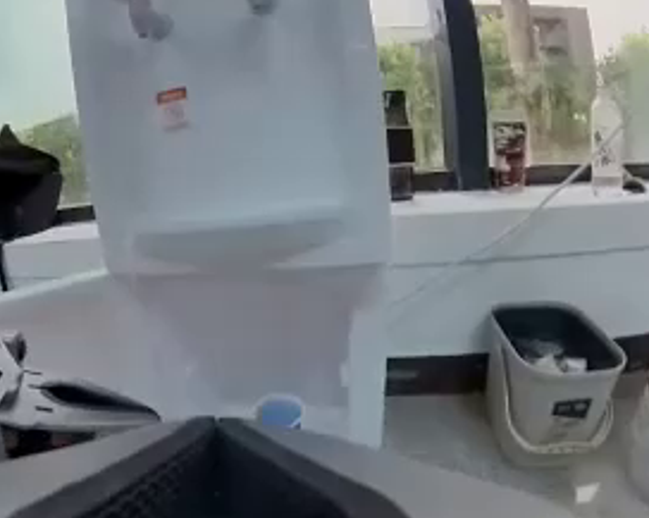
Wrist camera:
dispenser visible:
Y.
